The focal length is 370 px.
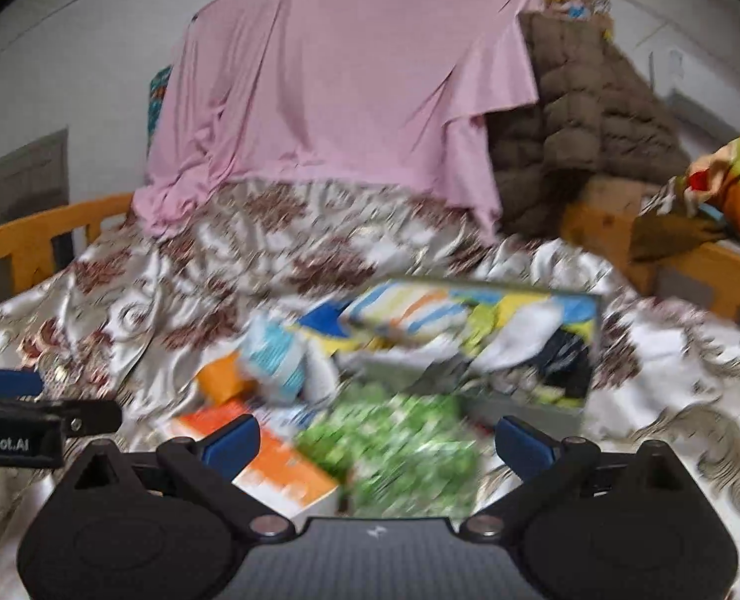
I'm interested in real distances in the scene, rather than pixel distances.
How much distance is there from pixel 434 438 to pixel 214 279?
508mm

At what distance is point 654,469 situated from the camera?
65mm

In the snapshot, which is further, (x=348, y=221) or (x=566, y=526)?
(x=348, y=221)

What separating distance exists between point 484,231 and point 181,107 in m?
1.081

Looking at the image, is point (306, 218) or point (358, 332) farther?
point (306, 218)

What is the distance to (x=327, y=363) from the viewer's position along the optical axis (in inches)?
12.79

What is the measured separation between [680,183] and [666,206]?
0.050 metres

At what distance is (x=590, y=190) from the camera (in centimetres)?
68.1

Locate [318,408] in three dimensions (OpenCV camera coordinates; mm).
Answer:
(-46, 96, 316)

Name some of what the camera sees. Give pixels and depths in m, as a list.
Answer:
- candy bag (404, 446): 0.243 m

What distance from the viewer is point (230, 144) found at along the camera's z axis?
105.4 centimetres

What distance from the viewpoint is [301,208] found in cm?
81.2

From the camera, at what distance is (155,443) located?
0.267 metres

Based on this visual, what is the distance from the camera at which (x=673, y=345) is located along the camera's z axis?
277 mm

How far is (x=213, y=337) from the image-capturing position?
456 mm

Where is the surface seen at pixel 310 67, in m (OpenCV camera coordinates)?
(-0.196, -0.760, 1.016)

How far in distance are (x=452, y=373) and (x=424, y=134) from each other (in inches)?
38.51

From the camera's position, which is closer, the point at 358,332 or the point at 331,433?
the point at 331,433
